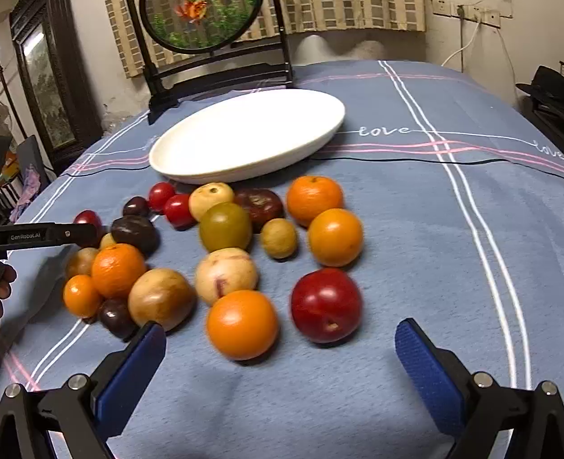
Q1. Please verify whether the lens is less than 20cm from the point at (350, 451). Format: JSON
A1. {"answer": true}

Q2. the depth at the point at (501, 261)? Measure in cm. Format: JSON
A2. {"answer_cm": 15.1}

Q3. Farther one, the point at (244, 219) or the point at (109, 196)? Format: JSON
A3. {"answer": "point at (109, 196)"}

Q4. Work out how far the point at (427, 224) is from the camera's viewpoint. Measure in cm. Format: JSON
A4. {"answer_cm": 19.2}

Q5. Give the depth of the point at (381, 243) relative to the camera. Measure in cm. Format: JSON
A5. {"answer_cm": 18.9}

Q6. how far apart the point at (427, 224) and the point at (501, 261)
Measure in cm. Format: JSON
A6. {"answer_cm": 6.6}

